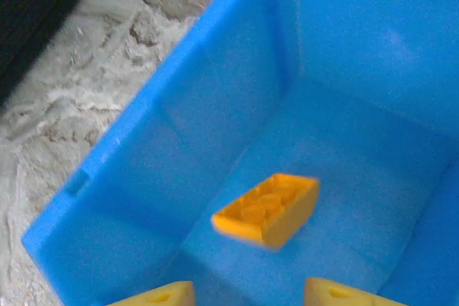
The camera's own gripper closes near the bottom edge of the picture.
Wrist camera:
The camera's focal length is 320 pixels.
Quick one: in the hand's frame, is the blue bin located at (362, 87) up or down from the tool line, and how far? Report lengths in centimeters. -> Shift 3.4 centimeters up.
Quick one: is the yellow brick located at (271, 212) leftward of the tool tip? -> Nope.
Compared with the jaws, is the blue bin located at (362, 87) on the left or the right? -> It's right for the blue bin located at (362, 87).
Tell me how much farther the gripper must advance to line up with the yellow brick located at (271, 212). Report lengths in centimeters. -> Approx. 7.8 centimeters.
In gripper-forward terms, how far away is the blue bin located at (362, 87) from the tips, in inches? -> Around 6.2 inches forward.
